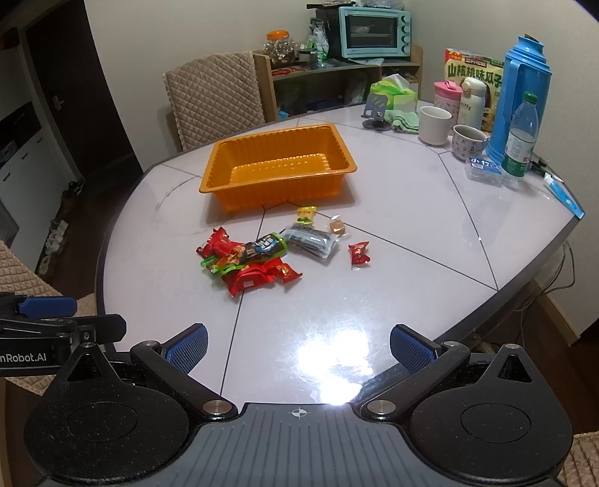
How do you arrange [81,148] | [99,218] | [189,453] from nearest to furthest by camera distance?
1. [189,453]
2. [99,218]
3. [81,148]

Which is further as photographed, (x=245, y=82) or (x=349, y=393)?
(x=245, y=82)

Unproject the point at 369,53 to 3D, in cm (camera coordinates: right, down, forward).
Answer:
(37.2, -108.5, 115.3)

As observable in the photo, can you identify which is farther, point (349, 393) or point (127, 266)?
point (127, 266)

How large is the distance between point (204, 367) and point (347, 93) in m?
1.61

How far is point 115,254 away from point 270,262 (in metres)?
0.34

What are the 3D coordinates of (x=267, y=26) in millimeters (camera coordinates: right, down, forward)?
(-174, -1253, 1116)

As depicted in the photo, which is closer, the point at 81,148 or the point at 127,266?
the point at 127,266

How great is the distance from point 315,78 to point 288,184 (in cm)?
136.6

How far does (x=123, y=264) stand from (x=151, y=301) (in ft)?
0.43

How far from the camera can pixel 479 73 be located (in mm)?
553

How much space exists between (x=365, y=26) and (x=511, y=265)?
1409 mm

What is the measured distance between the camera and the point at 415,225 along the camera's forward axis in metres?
0.45

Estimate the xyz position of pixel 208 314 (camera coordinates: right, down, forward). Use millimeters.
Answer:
(-129, 79, 379)

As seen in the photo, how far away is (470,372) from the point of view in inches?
2.91

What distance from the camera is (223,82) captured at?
1101 mm

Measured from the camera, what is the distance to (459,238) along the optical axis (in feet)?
1.38

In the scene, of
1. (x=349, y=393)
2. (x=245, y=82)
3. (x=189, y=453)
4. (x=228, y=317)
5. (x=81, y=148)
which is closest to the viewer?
(x=189, y=453)

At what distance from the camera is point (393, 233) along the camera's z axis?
442mm

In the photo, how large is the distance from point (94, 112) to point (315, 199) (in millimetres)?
3005

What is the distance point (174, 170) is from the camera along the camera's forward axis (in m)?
0.67

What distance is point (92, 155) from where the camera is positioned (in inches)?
92.43

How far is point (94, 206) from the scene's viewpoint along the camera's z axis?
2039 millimetres
